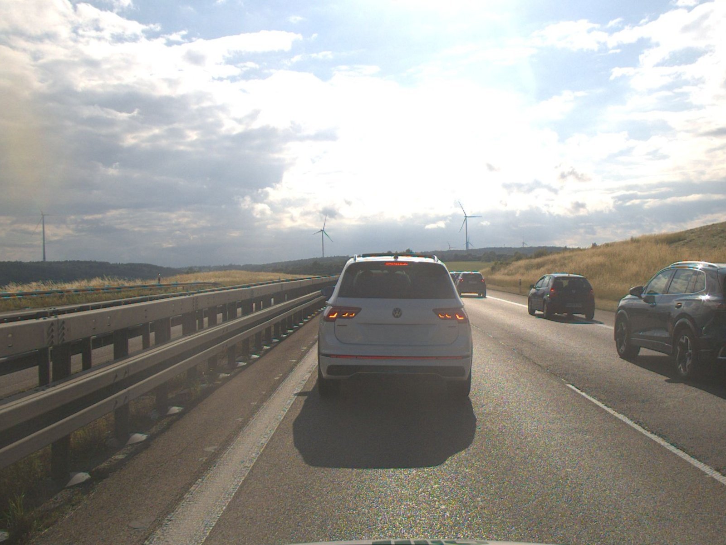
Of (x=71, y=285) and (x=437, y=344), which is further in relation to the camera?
(x=71, y=285)

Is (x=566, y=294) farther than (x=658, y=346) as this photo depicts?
Yes

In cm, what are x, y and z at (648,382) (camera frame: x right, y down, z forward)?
(394, 145, 999)

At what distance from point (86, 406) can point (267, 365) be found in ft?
21.9

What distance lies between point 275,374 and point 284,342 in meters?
5.33

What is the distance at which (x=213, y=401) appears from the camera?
29.1 feet

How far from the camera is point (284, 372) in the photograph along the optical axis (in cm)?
1088

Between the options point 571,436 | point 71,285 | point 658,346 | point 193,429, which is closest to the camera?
point 571,436

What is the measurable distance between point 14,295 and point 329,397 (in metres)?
28.5

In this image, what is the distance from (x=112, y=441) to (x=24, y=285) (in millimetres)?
33188

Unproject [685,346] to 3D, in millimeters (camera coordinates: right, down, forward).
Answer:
(4693, 1025, 10495)

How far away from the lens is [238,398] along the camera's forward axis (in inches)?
342

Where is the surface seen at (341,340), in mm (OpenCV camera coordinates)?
(-229, 701, 7982)

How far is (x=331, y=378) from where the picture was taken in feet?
26.3

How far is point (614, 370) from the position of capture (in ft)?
36.3

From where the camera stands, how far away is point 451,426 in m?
7.51

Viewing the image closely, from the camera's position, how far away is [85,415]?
16.8 ft

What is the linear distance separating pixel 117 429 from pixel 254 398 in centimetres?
168

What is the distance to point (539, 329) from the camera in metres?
19.0

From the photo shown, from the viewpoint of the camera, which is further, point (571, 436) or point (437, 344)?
point (437, 344)

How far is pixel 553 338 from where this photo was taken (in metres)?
16.3

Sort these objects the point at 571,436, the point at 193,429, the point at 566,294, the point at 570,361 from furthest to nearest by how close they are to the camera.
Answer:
the point at 566,294 > the point at 570,361 > the point at 193,429 > the point at 571,436

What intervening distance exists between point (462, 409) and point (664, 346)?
490 cm
